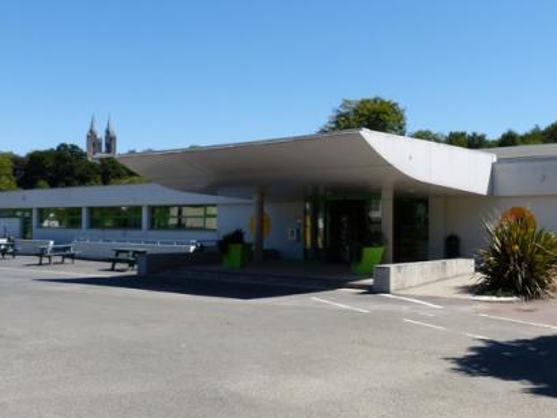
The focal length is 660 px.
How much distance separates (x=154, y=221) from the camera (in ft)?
122

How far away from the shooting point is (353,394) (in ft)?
21.8

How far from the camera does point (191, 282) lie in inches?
816

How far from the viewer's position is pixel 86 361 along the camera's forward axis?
8359 millimetres

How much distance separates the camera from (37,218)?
46.7 m

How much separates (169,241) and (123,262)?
809cm

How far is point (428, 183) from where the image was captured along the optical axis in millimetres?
18135

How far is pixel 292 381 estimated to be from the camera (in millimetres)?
7173

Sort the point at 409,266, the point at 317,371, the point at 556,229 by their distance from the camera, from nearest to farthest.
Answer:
the point at 317,371
the point at 409,266
the point at 556,229

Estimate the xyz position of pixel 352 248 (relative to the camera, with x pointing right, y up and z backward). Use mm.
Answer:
(2792, -1496, -24933)

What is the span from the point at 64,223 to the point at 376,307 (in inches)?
1342

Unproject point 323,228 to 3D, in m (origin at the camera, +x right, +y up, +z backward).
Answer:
(1.76, -0.74, -25.74)

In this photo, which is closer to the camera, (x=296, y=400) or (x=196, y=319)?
(x=296, y=400)

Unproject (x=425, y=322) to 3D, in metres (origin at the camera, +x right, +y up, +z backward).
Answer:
(2.65, -2.04, -11.75)

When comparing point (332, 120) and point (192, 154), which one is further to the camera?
point (332, 120)

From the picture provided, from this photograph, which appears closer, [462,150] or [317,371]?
[317,371]

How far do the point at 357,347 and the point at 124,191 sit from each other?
31119 millimetres

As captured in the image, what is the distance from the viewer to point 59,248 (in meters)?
31.8

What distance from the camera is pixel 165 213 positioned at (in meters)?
36.7

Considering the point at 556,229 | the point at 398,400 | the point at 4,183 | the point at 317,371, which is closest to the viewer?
the point at 398,400

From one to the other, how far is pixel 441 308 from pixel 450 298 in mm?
1717

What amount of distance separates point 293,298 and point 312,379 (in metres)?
8.38

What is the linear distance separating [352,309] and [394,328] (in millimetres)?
2593
